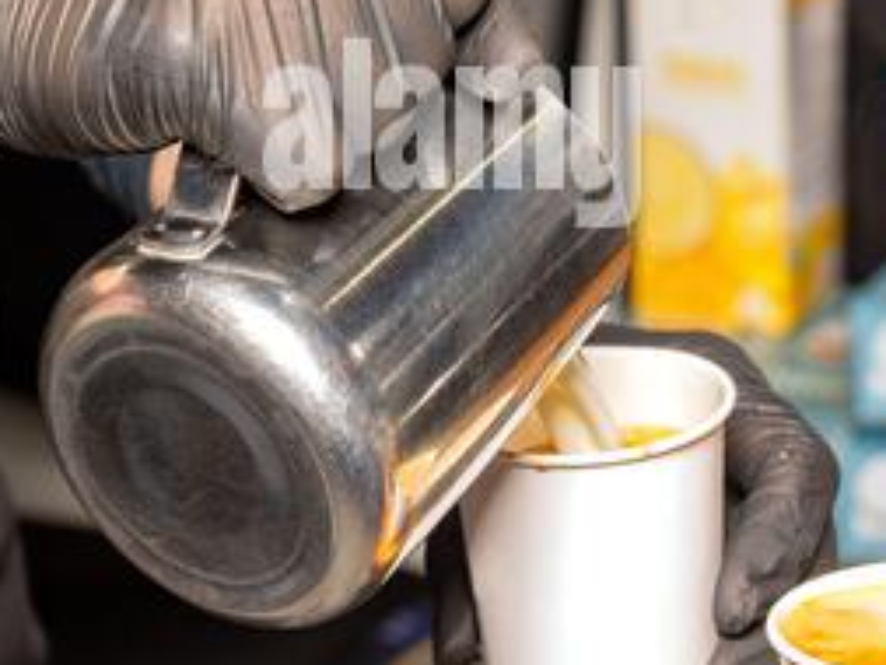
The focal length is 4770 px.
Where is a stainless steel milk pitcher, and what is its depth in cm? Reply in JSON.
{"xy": [323, 365], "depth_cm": 93.5}
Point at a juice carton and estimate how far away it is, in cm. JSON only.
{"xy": [740, 89], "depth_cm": 173.5}
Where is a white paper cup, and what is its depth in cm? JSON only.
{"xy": [607, 561], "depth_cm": 103.7}
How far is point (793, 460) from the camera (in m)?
1.067
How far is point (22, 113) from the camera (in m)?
0.994
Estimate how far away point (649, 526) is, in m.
1.033
